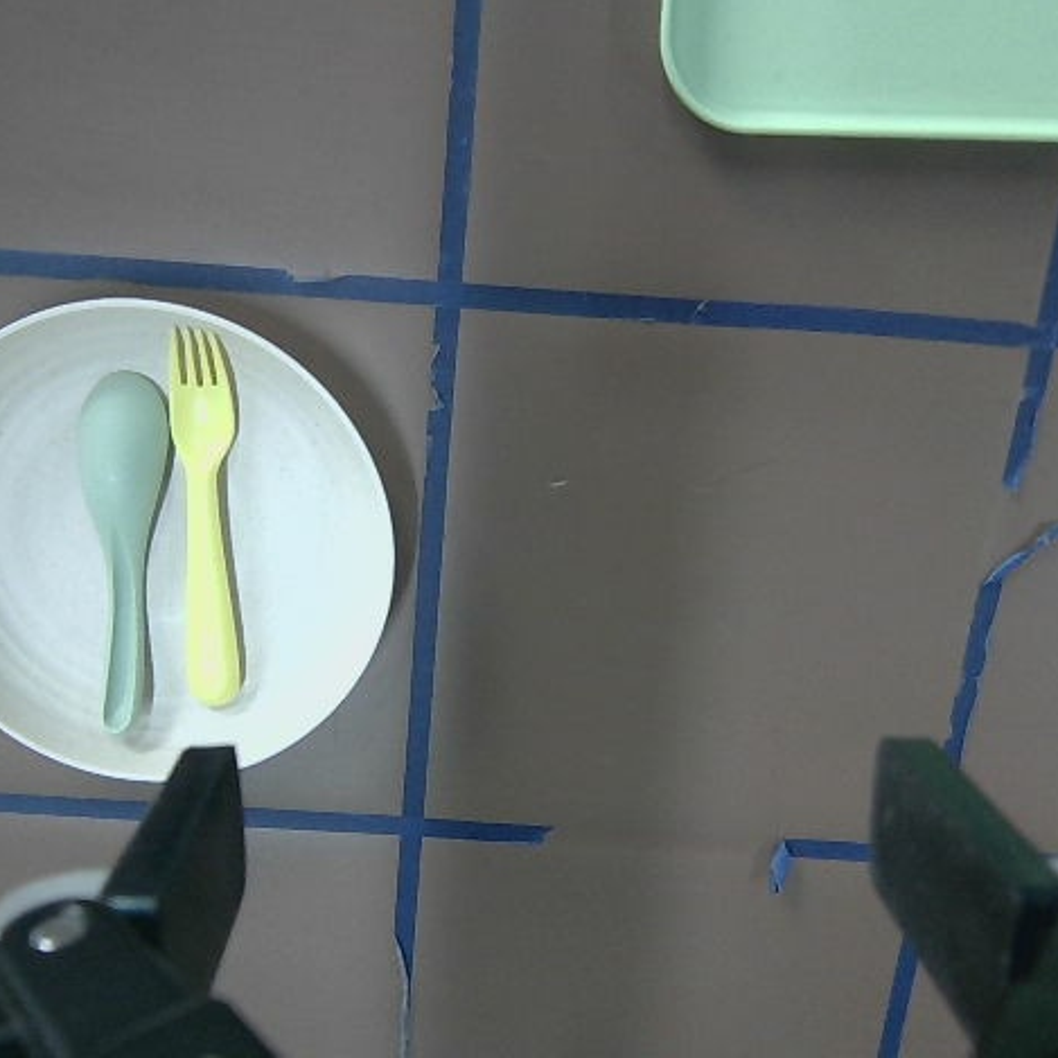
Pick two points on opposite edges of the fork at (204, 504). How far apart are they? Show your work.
Physical size ≈ 15.5 cm
Opposite edges: (200, 329), (210, 704)
Size in pixels = sqrt((210 - 200)^2 + (704 - 329)^2) = 375 px
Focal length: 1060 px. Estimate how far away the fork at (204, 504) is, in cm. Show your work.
Depth = focal length * physical size / size in pixels = 1060 * 15.5 / 375 = 43.8 cm
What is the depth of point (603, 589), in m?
0.445
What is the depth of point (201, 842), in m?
0.125
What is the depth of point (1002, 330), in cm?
41.8
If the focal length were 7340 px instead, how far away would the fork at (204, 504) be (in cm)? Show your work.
Depth = focal length * physical size / size in pixels = 7340 * 15.5 / 375 = 303.4 cm
